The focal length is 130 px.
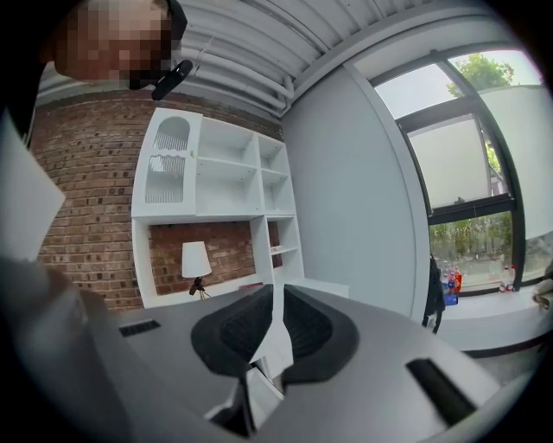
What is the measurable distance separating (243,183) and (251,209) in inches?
9.80

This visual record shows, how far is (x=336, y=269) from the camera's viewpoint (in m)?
1.049

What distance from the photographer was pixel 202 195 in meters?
0.819

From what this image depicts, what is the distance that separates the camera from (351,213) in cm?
95.2

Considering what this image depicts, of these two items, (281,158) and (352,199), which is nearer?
(352,199)

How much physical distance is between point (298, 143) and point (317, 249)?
1168 mm

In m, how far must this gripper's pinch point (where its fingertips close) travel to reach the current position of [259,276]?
0.910

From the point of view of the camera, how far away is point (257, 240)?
0.920 metres

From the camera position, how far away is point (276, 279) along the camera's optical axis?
1004mm

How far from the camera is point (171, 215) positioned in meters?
0.503

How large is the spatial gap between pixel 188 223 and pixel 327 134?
1.394m

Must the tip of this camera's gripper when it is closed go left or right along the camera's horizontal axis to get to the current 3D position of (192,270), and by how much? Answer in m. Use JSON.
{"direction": "left", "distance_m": 0.421}

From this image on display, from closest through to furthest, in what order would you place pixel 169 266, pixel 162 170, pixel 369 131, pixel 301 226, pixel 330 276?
pixel 162 170 < pixel 169 266 < pixel 369 131 < pixel 330 276 < pixel 301 226

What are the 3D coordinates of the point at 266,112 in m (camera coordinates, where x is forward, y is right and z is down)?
(1.421, -0.163, -1.432)

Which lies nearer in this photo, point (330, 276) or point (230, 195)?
point (230, 195)

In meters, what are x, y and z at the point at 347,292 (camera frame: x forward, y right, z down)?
(0.691, 0.425, 0.441)

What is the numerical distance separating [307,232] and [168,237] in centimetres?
116.8

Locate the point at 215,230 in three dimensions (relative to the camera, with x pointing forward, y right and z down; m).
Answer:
(0.916, -0.474, 0.068)

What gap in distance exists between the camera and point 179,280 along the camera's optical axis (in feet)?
2.295

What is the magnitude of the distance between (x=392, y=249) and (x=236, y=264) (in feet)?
3.799

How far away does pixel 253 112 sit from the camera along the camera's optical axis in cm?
131.9

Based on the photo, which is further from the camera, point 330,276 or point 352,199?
point 330,276

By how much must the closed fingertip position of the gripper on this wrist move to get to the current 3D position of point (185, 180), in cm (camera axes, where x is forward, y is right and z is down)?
(44.1, -45.5, -25.6)

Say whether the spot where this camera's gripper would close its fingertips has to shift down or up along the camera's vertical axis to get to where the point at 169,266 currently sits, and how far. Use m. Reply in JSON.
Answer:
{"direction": "down", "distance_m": 0.238}

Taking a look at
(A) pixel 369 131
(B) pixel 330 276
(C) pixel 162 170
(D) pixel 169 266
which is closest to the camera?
(C) pixel 162 170

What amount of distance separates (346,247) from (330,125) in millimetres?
1131

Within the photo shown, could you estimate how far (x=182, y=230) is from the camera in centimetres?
77.0
